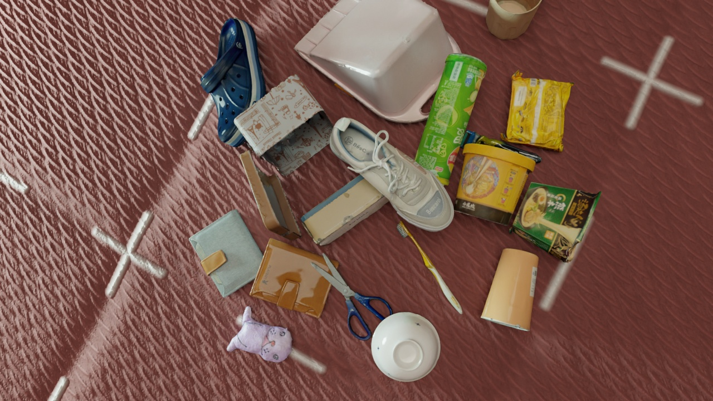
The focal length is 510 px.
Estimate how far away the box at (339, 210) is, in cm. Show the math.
Edges: (309, 234), (375, 188)
Real size parallel to the image plane ≈ 14.0 cm
Size in pixels = sqrt((375 - 309)^2 + (234 - 188)^2) = 80 px
Distance from the camera = focal length * real size / size in pixels = 510 * 14.0 / 80 = 89.2 cm
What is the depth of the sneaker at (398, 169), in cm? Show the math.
Edges: (337, 121), (449, 224)
Real size parallel to the image plane ≈ 23.9 cm
Size in pixels = sqrt((449 - 337)^2 + (224 - 121)^2) = 152 px
Distance from the camera = focal length * real size / size in pixels = 510 * 23.9 / 152 = 80.2 cm
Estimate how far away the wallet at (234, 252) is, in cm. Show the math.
Edges: (211, 223), (248, 282)
Real size parallel to the image plane ≈ 12.8 cm
Size in pixels = sqrt((248 - 211)^2 + (282 - 223)^2) = 70 px
Distance from the camera = focal length * real size / size in pixels = 510 * 12.8 / 70 = 93.3 cm
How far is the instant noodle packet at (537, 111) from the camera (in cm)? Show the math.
Edges: (541, 78), (531, 145)
Real size parallel to the image plane ≈ 11.8 cm
Size in pixels = sqrt((541 - 531)^2 + (145 - 78)^2) = 68 px
Distance from the camera = focal length * real size / size in pixels = 510 * 11.8 / 68 = 88.5 cm
